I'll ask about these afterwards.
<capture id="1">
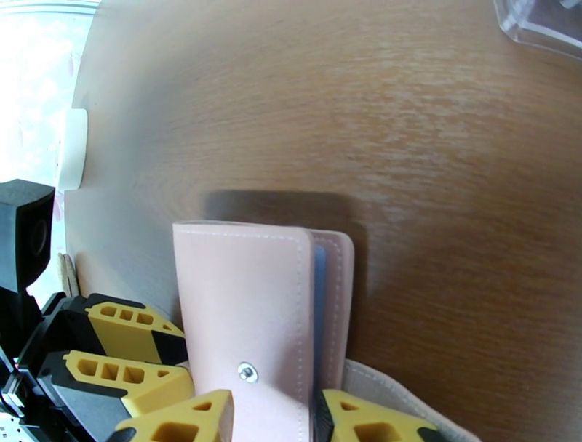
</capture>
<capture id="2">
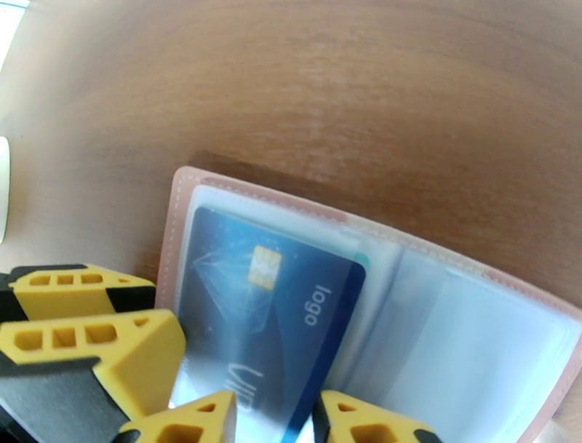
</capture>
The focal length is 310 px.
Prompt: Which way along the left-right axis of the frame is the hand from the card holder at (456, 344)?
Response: left

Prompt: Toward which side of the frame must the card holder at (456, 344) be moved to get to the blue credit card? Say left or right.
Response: left

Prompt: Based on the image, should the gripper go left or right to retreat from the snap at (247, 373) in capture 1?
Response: right

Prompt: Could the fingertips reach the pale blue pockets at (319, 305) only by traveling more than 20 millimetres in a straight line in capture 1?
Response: yes

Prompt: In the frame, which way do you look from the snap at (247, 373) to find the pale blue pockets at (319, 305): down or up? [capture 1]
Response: up

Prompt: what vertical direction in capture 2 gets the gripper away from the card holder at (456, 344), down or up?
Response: down

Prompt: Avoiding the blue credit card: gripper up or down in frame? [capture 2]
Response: down

